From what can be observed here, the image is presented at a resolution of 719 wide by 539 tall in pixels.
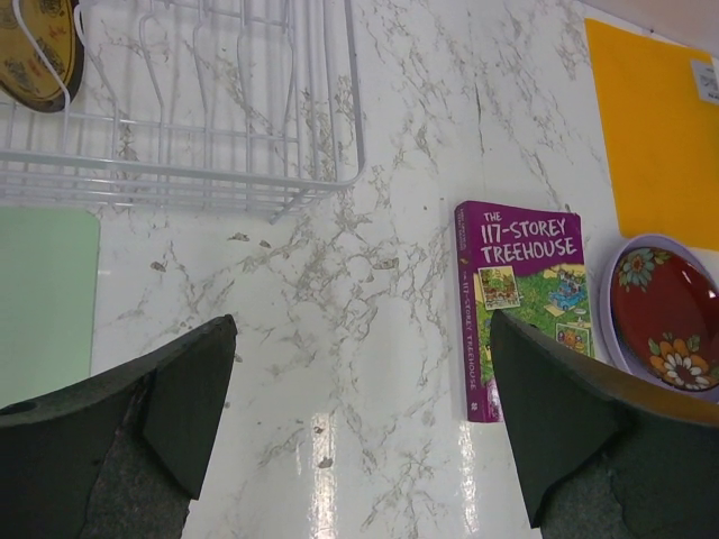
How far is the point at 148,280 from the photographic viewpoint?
1.018ft

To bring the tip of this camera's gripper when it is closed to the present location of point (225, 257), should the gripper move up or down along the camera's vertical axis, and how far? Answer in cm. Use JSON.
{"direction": "up", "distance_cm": 2.9}

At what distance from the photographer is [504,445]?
38.7 cm

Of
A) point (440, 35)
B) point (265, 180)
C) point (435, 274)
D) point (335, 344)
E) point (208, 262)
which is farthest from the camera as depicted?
point (440, 35)

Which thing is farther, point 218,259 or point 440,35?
point 440,35

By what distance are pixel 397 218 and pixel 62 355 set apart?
0.273m

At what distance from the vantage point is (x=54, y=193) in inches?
11.81

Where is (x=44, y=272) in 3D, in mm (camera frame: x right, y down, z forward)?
(-211, 1, 285)

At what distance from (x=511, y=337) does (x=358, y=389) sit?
0.787 feet

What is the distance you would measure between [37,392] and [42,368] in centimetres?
1.4

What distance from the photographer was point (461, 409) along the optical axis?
37.9cm

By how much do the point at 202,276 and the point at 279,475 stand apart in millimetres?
154

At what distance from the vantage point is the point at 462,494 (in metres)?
0.361

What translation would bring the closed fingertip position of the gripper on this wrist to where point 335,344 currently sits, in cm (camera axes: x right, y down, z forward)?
(-2.3, 4.0, 20.1)

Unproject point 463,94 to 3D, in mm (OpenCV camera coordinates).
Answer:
(104, -189, 470)

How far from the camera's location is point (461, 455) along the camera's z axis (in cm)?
36.9

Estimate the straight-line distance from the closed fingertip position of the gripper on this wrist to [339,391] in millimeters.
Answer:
209

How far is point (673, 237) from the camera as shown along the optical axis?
1.789ft

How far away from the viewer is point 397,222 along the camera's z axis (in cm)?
39.9

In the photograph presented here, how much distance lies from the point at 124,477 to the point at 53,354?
0.818 feet

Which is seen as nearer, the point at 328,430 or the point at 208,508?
the point at 208,508

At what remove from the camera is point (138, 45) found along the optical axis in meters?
0.348

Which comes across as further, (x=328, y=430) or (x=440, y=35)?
(x=440, y=35)

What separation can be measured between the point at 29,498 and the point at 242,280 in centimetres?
27.9

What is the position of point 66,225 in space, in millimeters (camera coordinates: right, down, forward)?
(-204, -31, 297)

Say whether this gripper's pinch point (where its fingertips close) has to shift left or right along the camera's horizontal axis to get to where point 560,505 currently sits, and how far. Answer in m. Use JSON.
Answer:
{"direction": "right", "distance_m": 0.044}

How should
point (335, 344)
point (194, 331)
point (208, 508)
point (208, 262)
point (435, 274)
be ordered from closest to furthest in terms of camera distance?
1. point (194, 331)
2. point (208, 508)
3. point (208, 262)
4. point (335, 344)
5. point (435, 274)
